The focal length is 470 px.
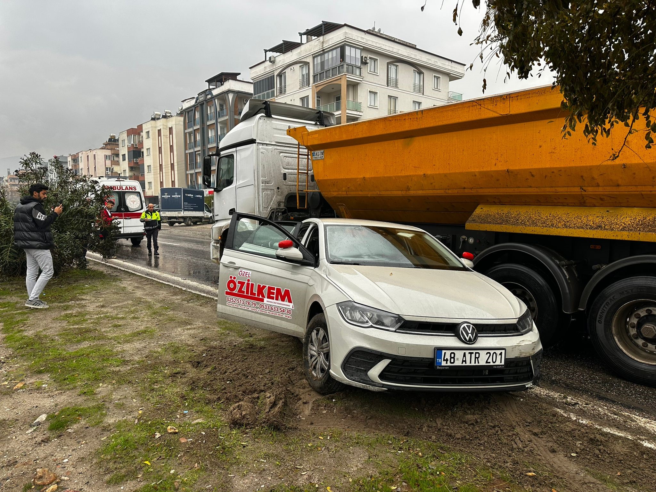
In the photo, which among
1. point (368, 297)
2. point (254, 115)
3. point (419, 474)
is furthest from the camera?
point (254, 115)

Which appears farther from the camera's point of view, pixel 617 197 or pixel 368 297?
pixel 617 197

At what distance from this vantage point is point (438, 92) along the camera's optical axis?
1884 inches

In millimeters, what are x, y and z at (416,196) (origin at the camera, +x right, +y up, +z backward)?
(1213, 671, -6387)

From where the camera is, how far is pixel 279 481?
263 cm

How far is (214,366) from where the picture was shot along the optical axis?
4.45 meters

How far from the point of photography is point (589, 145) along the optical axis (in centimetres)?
447

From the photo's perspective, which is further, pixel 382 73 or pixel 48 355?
pixel 382 73

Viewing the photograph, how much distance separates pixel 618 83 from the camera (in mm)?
2785

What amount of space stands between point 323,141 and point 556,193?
379cm

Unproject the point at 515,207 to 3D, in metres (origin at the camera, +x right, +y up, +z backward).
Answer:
(2.16, 0.45, -5.39)

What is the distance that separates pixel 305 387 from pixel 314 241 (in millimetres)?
1468

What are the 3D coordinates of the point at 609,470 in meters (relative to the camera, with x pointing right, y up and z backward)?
(1.68, -1.34, -2.80)

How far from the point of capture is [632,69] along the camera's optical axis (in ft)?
8.82

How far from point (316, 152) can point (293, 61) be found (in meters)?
40.9

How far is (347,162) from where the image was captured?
23.8ft

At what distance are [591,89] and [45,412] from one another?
173 inches

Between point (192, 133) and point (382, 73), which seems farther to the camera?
point (192, 133)

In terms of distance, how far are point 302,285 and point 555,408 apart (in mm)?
2289

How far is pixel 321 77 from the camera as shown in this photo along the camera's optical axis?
42.8 m

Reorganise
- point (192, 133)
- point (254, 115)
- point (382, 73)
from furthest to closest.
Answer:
point (192, 133) > point (382, 73) > point (254, 115)

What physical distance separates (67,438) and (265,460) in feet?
4.57

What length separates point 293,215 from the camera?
9203 mm
